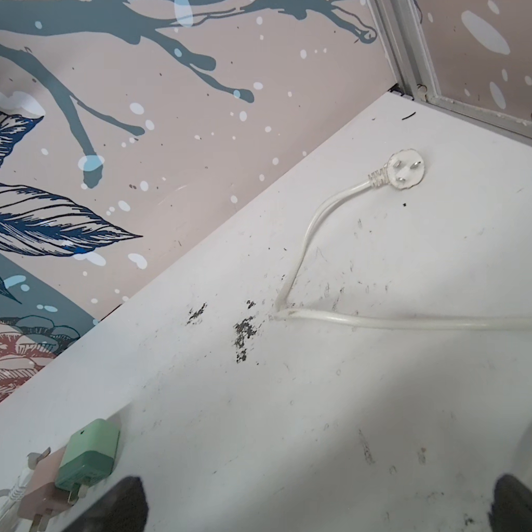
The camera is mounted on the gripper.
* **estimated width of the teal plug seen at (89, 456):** 48mm.
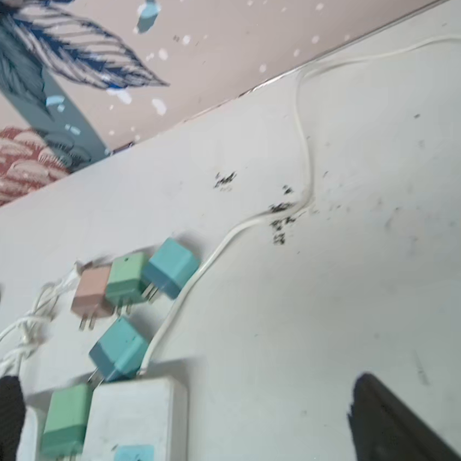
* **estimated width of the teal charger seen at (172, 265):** 43mm.
